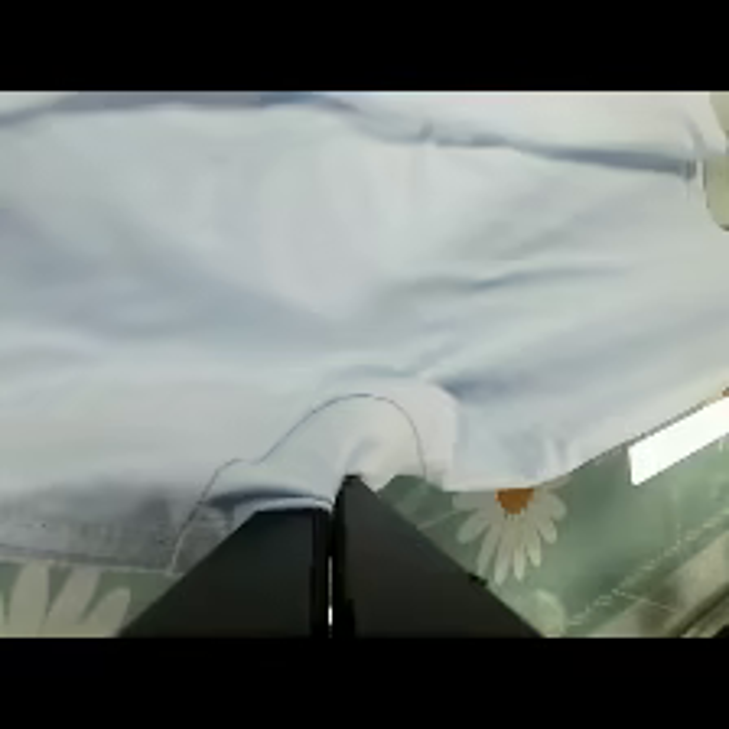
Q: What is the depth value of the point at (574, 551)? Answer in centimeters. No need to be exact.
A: Looks like 53 cm.
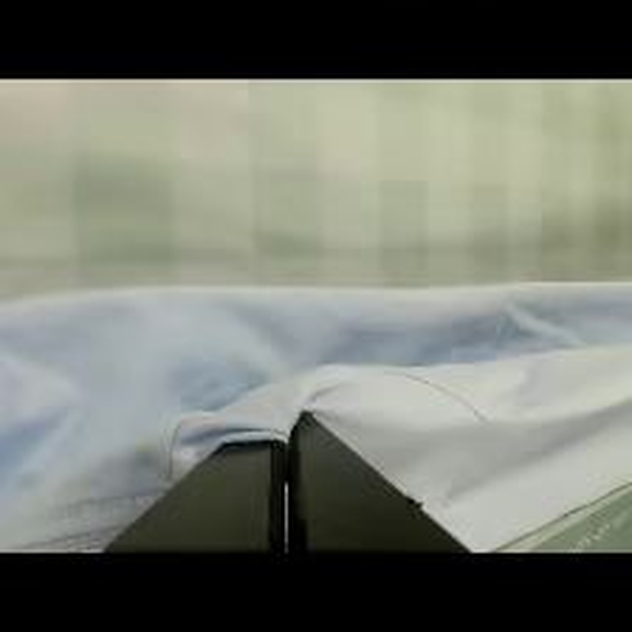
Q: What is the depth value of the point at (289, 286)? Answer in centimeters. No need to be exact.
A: Looks like 30 cm.
